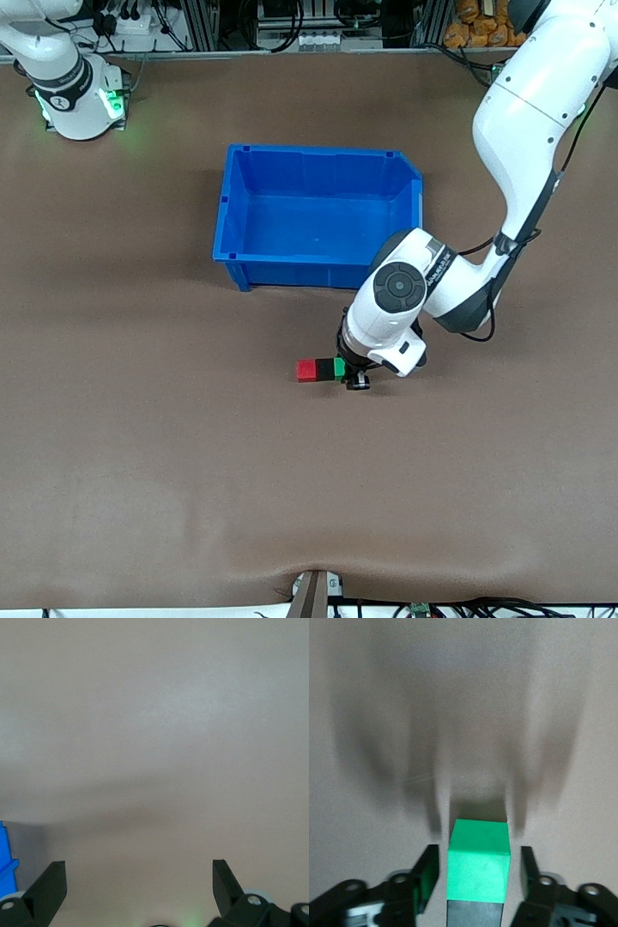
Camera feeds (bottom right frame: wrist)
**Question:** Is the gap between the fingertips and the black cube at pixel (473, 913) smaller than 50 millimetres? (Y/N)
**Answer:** Y

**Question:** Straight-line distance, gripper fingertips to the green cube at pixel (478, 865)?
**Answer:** about 1.4 inches

